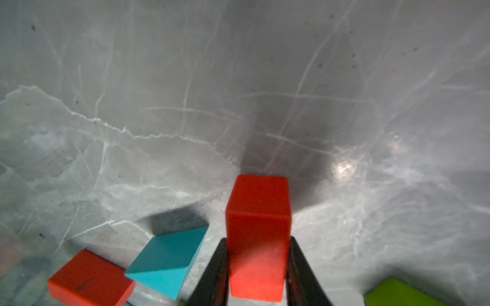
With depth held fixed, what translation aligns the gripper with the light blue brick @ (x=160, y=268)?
Left 5.6 centimeters, down 2.2 centimeters.
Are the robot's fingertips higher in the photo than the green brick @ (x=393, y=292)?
Yes.
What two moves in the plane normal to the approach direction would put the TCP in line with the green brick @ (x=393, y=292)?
Right 9.0 centimeters, down 3.5 centimeters.
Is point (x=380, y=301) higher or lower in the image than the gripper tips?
Lower.
